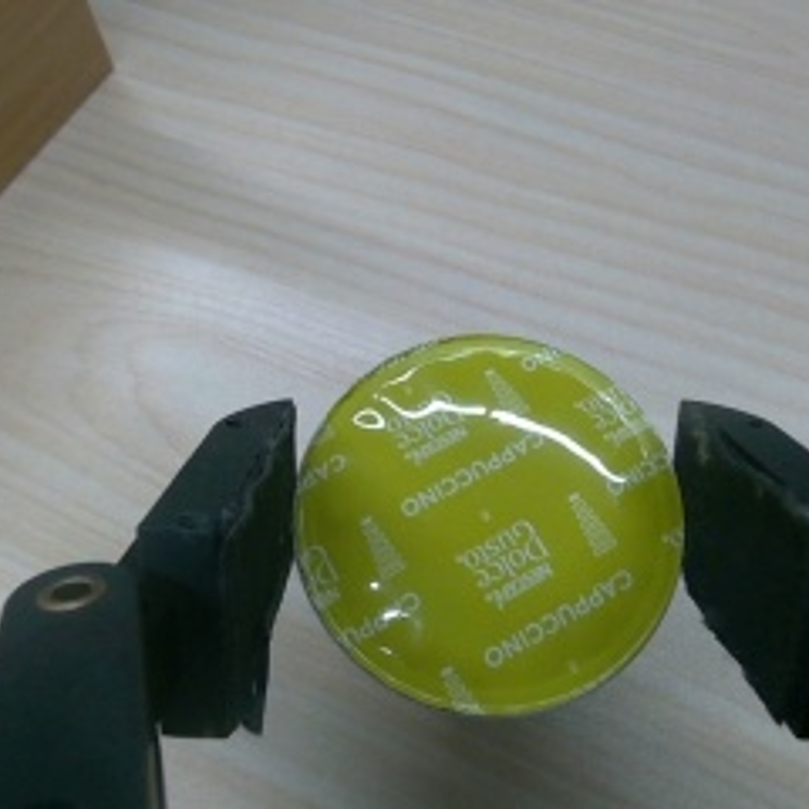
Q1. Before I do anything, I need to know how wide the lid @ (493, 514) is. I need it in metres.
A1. 0.044m

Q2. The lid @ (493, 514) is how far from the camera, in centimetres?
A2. 8.3cm

